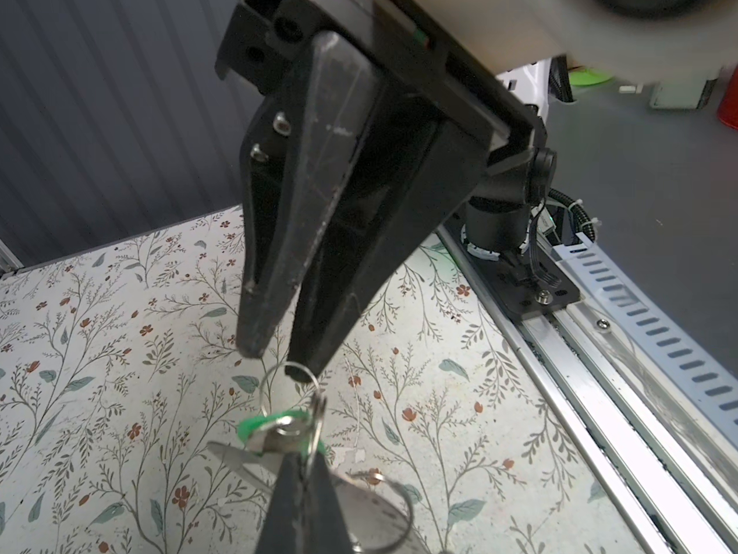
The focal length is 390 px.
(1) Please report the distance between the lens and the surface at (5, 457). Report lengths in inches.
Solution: 14.1 inches
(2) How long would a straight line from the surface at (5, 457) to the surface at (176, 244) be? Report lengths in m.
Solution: 0.315 metres
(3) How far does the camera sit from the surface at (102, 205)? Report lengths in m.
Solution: 0.619 metres
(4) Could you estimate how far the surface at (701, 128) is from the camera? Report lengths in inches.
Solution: 22.7 inches
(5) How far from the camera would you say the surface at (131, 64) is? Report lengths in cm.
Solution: 50.2 centimetres
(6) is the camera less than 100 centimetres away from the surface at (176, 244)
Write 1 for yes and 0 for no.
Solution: 1
